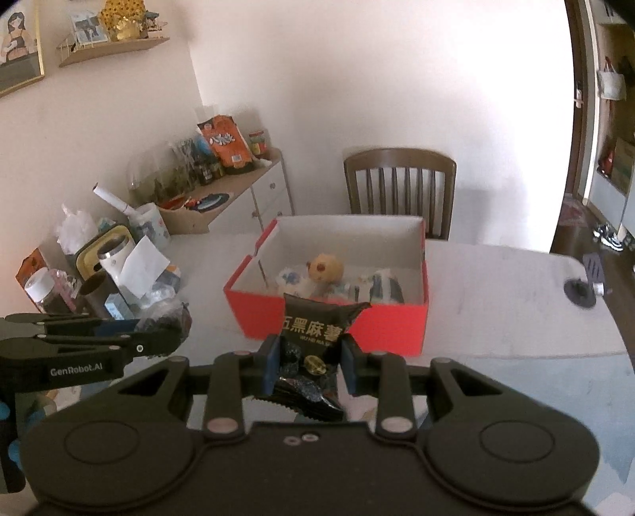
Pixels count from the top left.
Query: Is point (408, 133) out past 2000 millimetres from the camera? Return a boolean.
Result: false
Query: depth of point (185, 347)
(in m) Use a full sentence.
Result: From where the picture was taken, point (185, 347) is about 0.475 metres away.
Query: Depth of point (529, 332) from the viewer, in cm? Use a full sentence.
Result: From the lens, point (529, 332) is about 36.8 centimetres away.
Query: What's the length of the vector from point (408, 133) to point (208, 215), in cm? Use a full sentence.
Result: The distance separating point (408, 133) and point (208, 215) is roughly 80.6 centimetres.
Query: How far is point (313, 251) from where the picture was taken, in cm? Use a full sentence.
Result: Point (313, 251) has a depth from the camera of 57.8 centimetres.
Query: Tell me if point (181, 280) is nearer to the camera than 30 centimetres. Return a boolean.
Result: false
